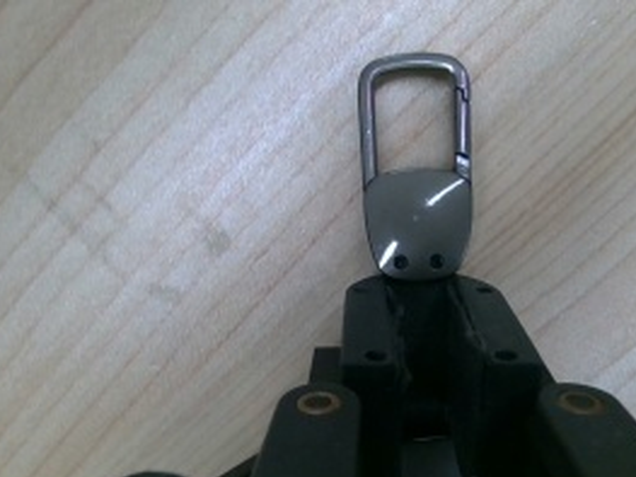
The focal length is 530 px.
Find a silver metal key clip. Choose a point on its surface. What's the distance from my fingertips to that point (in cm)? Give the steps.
Where the fingertips would meet: at (410, 325), depth ≈ 11.4 cm
Silver metal key clip: at (417, 199), depth ≈ 8.6 cm
Forward = object depth - fingertip depth = 8.6 - 11.4 = -2.8 cm
Right of the fingertips ≈ -0.1 cm
Down from the fingertips ≈ -2.2 cm
Distance = √(forward² + right² + down²) = √((-2.8)² + (-0.1)² + (-2.2)²) = 3.6 cm
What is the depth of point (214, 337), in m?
0.12
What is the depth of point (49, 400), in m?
0.12
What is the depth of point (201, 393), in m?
0.12
